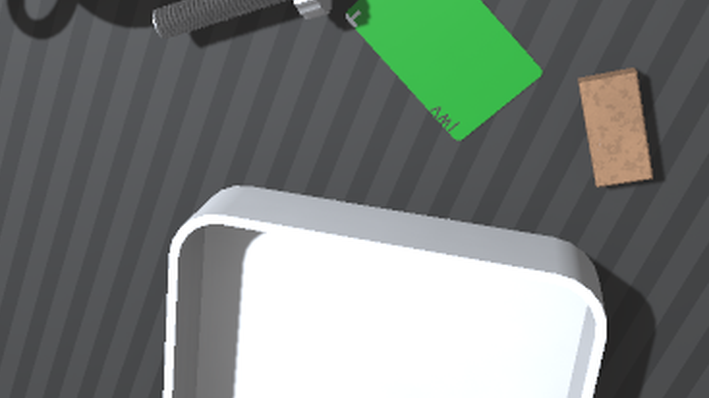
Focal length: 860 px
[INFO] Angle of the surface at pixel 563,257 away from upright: 0 degrees
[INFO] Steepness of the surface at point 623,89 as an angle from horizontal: 0 degrees
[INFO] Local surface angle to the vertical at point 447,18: 90 degrees
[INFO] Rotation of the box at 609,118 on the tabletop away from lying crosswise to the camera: 77 degrees
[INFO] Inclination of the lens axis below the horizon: 68 degrees
